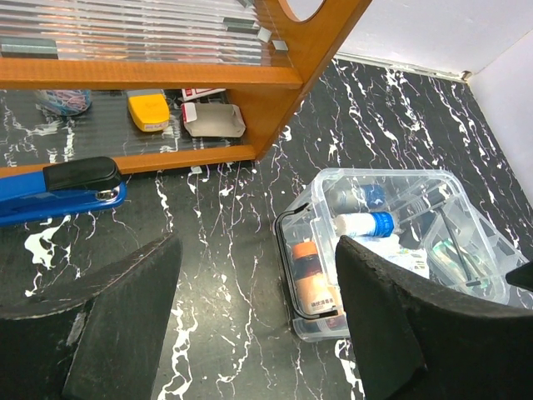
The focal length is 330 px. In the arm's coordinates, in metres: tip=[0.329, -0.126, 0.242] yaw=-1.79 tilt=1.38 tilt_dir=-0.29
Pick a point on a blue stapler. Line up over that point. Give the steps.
Blue stapler: at (86, 185)
Spot straight below the gripper: (177, 316)
Gap right in the image ≈ -0.108 m
Gap up in the image ≈ 0.104 m
Image right, in the arm's axes = (cos(yaw), sin(yaw)) = (cos(-1.79), sin(-1.79)) = (-0.217, -0.976)
Image up, in the arm's axes = (-sin(yaw), cos(yaw)) = (0.976, -0.217)
Move = gap right * image right + gap up * image up = -0.108 * (-0.217, -0.976) + 0.104 * (0.976, -0.217) = (0.125, 0.083) m
Goal = tip + move = (0.329, -0.126) + (0.125, 0.083) = (0.454, -0.043) m
Distance to move = sqrt(0.125^2 + 0.083^2) = 0.150 m
Lined up already (within 0.02 m)? 0.150 >= 0.02, so no
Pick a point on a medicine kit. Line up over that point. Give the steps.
Medicine kit: at (415, 217)
Spot straight below the gripper: (177, 316)
Gap right in the image ≈ 0.299 m
Gap up in the image ≈ 0.144 m
Image right, in the arm's axes = (cos(yaw), sin(yaw)) = (cos(-1.79), sin(-1.79)) = (-0.217, -0.976)
Image up, in the arm's axes = (-sin(yaw), cos(yaw)) = (0.976, -0.217)
Move = gap right * image right + gap up * image up = 0.299 * (-0.217, -0.976) + 0.144 * (0.976, -0.217) = (0.076, -0.323) m
Goal = tip + move = (0.329, -0.126) + (0.076, -0.323) = (0.405, -0.449) m
Distance to move = sqrt(0.076^2 + (-0.323)^2) = 0.332 m
Lined up already (within 0.02 m)? 0.332 >= 0.02, so no
